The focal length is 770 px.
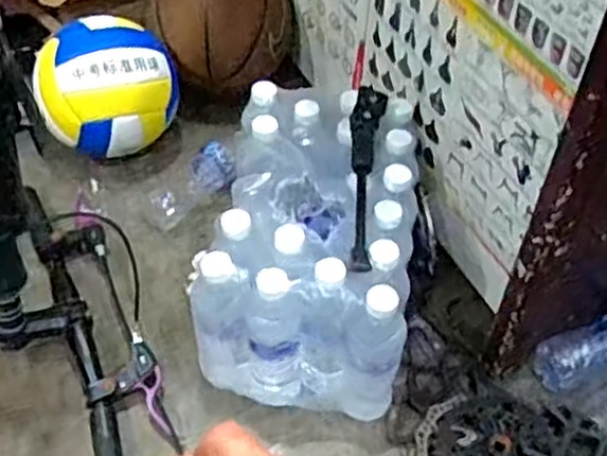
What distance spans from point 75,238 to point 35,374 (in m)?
0.194

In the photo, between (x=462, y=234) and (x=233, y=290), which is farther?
(x=462, y=234)

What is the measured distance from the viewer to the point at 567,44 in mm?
716

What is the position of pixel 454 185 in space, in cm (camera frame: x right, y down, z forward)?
(19.7, -5.6, 100.1)

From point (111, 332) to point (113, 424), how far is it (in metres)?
0.148

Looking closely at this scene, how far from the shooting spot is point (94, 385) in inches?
36.63

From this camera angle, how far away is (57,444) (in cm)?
91.4

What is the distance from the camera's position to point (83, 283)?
1.055m

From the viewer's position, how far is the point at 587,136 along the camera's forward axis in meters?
0.656

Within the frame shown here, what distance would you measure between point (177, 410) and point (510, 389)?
0.408 meters

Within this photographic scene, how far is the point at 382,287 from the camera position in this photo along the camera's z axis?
797 millimetres

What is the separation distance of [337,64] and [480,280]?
407 millimetres

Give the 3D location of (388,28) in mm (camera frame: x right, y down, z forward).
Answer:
(112, -264, 1020)

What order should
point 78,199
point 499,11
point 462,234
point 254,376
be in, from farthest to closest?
point 78,199, point 462,234, point 254,376, point 499,11

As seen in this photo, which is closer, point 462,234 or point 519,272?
point 519,272

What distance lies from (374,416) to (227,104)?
548mm

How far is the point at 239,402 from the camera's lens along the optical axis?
95.9 centimetres

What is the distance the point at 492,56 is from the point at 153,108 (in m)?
0.513

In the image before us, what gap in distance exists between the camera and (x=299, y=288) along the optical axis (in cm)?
80.4

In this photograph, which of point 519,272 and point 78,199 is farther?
point 78,199

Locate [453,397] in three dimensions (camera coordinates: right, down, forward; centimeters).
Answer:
(18.4, 20.7, 94.2)

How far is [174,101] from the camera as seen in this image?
1200mm

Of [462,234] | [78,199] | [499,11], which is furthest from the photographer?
[78,199]
